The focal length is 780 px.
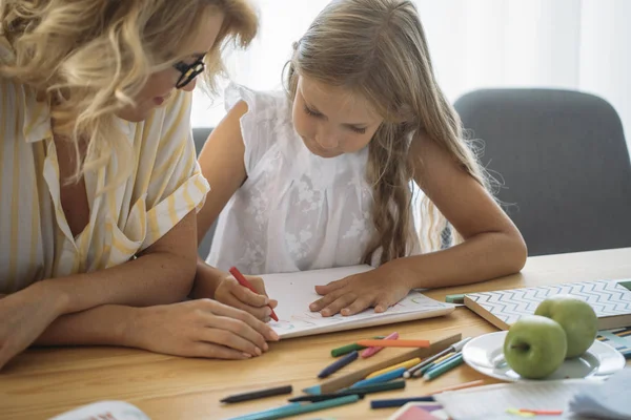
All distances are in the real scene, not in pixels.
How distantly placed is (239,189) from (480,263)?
1.76 ft

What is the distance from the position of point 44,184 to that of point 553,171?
1.36m

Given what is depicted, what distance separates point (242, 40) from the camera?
1.13m

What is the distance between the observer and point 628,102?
286 cm

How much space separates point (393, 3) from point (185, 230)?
0.54 metres

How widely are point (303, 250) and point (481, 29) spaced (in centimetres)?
129

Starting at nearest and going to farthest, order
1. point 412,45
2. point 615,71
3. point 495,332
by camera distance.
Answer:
point 495,332 < point 412,45 < point 615,71

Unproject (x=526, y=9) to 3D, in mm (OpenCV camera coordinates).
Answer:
(705, -670, 2613)

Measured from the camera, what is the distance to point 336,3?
1368 millimetres

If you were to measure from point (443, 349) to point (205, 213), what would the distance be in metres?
0.64

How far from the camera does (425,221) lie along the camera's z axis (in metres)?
1.71

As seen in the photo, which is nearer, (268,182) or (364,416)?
(364,416)

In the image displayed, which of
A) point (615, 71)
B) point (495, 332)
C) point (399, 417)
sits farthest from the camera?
point (615, 71)

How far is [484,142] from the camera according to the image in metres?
2.01

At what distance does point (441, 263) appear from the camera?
1.34 m

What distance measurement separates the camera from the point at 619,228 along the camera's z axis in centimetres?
205

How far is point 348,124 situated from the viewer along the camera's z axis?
4.38 ft

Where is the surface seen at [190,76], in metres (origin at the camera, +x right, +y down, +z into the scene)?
(-0.16, -0.17, 1.01)

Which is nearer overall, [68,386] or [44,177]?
[68,386]

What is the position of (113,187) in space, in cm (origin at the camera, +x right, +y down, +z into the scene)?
(-26, -3, 99)

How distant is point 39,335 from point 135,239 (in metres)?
0.24

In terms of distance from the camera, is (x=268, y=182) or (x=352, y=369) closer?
(x=352, y=369)

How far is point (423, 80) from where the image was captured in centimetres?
142
